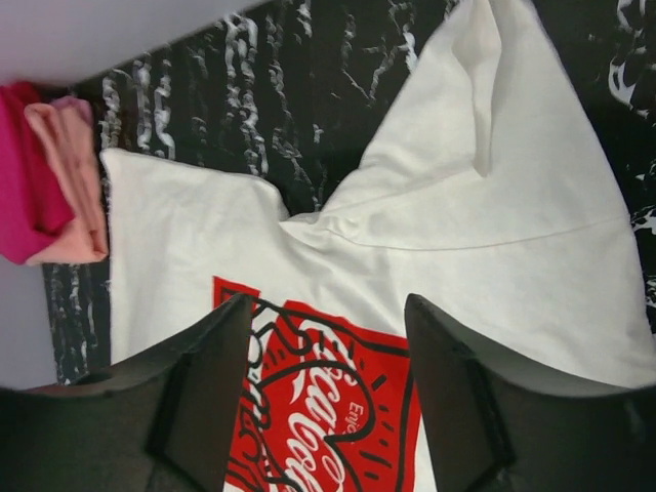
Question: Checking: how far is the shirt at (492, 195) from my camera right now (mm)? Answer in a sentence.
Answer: From the lens, the shirt at (492, 195) is about 291mm away.

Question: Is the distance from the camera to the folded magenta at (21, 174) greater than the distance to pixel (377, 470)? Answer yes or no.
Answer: yes

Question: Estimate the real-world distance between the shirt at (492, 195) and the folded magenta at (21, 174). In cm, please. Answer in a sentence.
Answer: The estimated distance from the folded magenta at (21, 174) to the shirt at (492, 195) is 55.7cm.

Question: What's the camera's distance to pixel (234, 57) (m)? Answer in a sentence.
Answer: The estimated depth of pixel (234, 57) from the camera is 0.405m.

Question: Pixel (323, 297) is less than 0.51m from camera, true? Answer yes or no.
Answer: yes

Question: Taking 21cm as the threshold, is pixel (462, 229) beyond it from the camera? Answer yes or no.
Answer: yes

